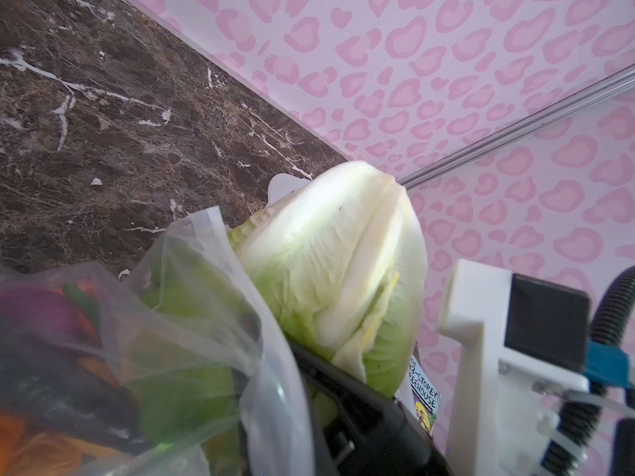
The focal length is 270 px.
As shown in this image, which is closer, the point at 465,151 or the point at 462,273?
the point at 462,273

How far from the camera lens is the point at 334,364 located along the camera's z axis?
0.366 feet

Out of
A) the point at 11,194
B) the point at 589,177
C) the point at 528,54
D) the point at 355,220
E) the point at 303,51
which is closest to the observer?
the point at 355,220

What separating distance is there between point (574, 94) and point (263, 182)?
2.387 ft

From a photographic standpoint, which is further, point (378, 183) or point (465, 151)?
point (465, 151)

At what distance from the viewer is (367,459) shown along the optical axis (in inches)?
3.40

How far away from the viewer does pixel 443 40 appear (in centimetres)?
52.9

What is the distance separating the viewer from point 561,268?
25.53 inches

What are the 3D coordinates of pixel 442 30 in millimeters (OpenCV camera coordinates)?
(224, -354, 513)

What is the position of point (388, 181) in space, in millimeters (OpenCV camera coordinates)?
(38, -30, 154)

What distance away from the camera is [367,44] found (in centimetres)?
51.4

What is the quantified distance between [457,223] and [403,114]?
13.14 inches

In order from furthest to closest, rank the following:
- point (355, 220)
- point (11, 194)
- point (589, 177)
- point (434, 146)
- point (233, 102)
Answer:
point (434, 146)
point (589, 177)
point (233, 102)
point (11, 194)
point (355, 220)

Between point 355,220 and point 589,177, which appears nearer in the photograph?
point 355,220

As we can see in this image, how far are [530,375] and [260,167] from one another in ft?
1.46

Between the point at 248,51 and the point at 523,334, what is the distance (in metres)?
0.57

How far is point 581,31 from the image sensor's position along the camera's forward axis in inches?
21.57

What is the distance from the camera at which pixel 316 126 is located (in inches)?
25.96

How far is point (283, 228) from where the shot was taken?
12.0 centimetres

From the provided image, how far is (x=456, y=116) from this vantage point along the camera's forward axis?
0.70 meters

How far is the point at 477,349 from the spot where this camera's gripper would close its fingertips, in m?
0.08

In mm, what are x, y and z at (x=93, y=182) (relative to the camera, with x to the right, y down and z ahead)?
(-251, -58, 271)

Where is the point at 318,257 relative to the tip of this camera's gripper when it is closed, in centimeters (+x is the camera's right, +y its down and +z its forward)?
(1.1, -4.2, 2.8)

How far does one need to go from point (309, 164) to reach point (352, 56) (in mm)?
208

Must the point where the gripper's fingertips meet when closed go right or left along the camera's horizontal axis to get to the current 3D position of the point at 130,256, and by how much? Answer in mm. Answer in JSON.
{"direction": "left", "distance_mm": 200}

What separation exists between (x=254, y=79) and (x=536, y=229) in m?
0.72
